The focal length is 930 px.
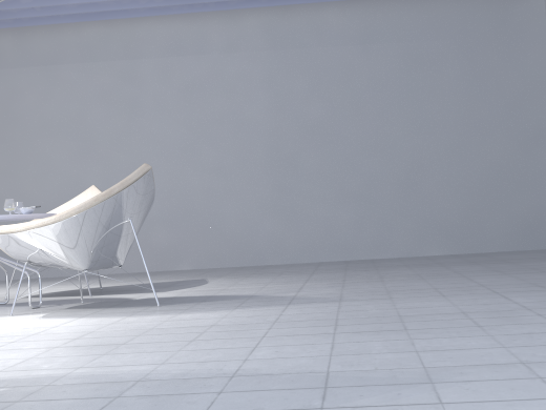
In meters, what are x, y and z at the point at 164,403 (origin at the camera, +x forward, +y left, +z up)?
(2.14, 0.25, -0.45)

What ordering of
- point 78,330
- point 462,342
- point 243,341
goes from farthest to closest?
point 78,330, point 243,341, point 462,342

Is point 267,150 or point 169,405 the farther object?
point 267,150

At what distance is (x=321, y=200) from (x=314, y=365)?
660 cm

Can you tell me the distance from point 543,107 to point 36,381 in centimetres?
730

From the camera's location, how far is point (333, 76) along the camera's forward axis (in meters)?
9.14

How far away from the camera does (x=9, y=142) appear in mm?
9421

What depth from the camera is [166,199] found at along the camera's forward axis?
927 centimetres

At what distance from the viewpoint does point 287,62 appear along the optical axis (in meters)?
9.19

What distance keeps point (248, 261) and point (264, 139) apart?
3.98 ft

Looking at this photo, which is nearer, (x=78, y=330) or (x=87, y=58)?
(x=78, y=330)

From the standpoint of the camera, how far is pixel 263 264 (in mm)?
9176

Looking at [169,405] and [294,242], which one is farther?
[294,242]

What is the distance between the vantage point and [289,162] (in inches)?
361

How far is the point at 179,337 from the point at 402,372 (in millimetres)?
1250

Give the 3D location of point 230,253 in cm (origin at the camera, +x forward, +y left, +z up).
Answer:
(920, 42, -48)

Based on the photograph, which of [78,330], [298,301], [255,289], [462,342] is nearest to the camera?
[462,342]

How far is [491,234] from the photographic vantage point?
8.99 metres

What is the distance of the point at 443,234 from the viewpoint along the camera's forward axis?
29.6 ft

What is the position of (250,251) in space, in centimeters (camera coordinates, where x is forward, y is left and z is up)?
(919, 22, -46)

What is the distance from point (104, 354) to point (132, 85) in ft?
21.4

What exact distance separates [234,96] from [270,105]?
369 mm

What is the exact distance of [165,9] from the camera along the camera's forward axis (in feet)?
29.0
